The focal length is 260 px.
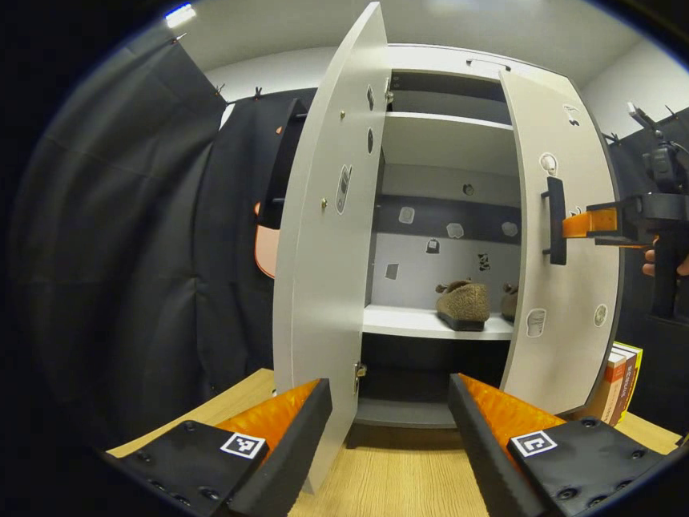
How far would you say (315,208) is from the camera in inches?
7.52

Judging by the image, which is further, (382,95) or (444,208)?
(444,208)

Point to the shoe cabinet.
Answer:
(449, 60)

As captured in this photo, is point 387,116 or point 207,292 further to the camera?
point 207,292

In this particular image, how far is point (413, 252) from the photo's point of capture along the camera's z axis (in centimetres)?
69.0

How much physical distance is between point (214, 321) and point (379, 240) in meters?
0.709

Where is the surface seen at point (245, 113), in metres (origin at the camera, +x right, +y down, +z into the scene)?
(-0.512, -0.780, 0.984)

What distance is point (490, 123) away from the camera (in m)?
0.404

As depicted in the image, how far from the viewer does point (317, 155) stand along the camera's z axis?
0.588 feet

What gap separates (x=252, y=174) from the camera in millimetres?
951

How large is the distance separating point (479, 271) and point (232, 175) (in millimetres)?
997

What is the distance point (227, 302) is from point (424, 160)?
89.2cm

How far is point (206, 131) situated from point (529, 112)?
3.693 ft

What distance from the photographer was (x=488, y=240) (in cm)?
64.0

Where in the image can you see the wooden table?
[397, 485]

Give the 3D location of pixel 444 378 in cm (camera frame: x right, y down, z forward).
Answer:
(25.7, 37.2, 58.4)

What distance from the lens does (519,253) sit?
624mm

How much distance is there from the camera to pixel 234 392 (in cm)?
63.3

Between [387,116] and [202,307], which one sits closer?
[387,116]
